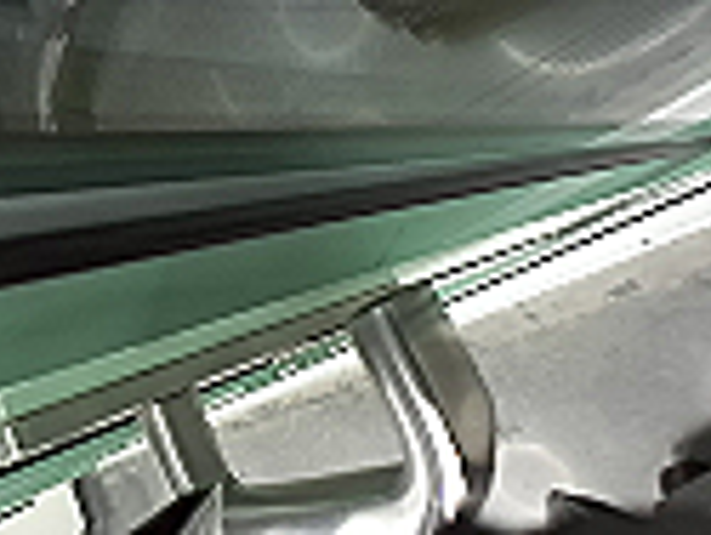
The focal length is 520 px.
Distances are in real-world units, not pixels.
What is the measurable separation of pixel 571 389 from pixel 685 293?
315 millimetres

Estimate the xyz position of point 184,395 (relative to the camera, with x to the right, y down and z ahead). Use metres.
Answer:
(-0.063, 0.047, 0.185)

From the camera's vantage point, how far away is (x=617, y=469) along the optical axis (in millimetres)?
1137

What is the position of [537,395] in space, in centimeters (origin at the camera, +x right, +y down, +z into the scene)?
(41.8, 29.8, 123.3)

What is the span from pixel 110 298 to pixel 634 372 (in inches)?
45.53

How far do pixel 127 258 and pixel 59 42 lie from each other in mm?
48

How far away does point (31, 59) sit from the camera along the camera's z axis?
0.333ft

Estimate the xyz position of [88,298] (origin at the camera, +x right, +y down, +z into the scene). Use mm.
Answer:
(-61, 7, 113)

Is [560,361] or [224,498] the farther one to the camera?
[560,361]

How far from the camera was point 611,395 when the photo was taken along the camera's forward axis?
1.116 metres

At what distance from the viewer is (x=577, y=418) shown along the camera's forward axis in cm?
117.8

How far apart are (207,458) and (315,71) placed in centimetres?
14.4

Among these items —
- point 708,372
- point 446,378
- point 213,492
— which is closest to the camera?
point 213,492

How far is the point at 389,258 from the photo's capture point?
194mm

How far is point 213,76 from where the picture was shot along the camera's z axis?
127 mm

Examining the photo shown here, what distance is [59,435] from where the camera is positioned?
0.160 metres

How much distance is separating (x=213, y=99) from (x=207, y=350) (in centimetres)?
9.8

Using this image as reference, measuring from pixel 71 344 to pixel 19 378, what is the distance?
13 mm

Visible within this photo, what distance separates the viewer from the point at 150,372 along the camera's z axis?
0.175 m

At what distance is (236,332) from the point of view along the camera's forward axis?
0.669ft

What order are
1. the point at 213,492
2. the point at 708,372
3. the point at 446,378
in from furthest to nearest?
the point at 708,372
the point at 446,378
the point at 213,492

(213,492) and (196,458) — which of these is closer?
(213,492)

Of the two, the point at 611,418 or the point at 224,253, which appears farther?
the point at 611,418
